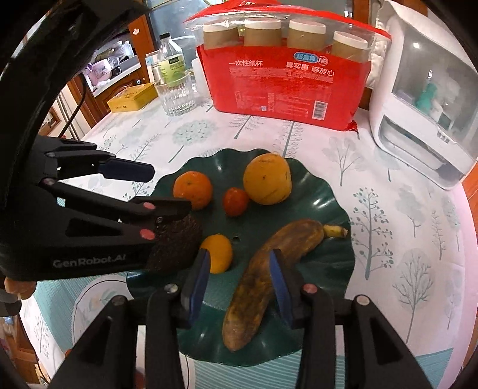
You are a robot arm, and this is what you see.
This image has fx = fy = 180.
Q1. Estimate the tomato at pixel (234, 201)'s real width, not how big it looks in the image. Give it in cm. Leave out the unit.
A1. 2.7

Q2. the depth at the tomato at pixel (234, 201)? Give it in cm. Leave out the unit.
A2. 19.1

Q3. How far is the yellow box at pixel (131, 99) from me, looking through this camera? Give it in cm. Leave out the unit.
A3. 39.1

